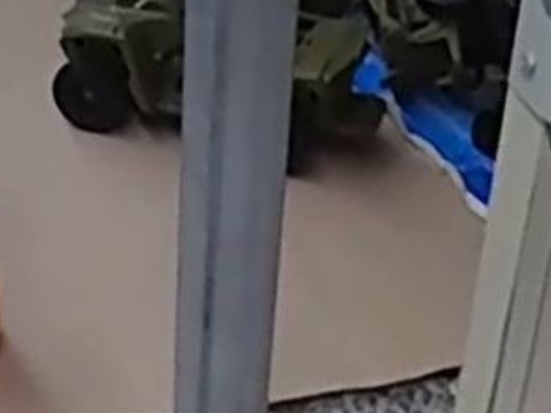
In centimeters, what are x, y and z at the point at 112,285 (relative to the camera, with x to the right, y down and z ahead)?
(-10.8, 5.3, 86.7)

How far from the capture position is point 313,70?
28.74 inches

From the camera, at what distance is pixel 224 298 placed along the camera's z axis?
502 millimetres

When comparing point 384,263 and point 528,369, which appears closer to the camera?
point 528,369

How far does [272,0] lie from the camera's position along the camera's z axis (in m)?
0.45

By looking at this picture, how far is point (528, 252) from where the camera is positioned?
0.40 m

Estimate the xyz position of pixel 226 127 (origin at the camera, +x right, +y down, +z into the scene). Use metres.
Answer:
(-0.017, -0.028, 0.463)

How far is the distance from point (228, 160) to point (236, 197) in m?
0.02

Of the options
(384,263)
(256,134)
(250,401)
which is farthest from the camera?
(384,263)

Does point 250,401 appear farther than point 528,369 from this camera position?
Yes

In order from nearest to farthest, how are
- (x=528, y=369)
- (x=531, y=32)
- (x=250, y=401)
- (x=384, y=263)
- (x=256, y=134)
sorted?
(x=531, y=32)
(x=528, y=369)
(x=256, y=134)
(x=250, y=401)
(x=384, y=263)

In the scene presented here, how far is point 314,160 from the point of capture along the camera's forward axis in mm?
757

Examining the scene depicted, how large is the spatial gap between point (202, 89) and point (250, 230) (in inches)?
2.41

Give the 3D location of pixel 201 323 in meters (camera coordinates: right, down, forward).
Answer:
(-0.029, 0.046, 0.509)

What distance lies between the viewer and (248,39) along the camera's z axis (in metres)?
0.45

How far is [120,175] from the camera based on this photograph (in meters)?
0.83

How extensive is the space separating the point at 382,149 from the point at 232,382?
0.28 meters

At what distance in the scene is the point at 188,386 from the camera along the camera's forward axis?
534 mm

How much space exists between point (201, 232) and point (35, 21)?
61.7 centimetres

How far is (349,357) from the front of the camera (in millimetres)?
674

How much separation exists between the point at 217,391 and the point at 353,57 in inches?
10.97

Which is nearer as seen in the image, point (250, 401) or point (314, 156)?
point (250, 401)

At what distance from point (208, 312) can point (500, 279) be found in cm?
13.7
